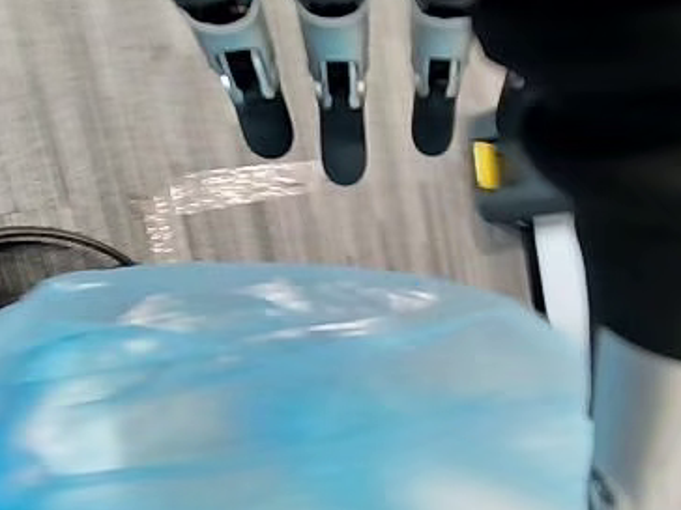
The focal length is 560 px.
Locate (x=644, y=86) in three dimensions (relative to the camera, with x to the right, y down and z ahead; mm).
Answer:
(26, -14, 46)

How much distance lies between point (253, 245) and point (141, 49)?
308mm

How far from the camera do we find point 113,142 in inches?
29.41

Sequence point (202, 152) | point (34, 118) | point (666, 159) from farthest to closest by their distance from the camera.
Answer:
point (202, 152) > point (34, 118) > point (666, 159)

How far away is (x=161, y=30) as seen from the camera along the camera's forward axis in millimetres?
814

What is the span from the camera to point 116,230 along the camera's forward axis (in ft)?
2.432

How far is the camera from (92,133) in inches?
28.69

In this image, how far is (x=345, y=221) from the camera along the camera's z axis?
109.0cm

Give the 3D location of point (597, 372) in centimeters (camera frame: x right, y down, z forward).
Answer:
(3.2, 1.5, 6.7)

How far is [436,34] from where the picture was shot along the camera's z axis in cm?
13.1

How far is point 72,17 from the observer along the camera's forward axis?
0.723 m

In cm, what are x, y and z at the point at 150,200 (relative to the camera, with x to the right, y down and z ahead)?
(-24.5, -7.0, 77.9)

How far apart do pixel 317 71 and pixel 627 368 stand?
121 millimetres

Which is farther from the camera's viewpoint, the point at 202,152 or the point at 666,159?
the point at 202,152

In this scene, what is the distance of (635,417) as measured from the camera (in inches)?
2.49

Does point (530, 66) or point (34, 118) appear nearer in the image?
point (530, 66)

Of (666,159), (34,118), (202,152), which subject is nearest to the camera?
(666,159)

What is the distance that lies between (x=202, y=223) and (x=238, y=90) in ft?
2.289

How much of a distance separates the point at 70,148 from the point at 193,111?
0.630ft

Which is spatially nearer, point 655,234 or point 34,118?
point 655,234

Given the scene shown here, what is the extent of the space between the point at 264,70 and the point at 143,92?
69.2 cm

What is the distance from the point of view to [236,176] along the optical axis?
89.2 cm
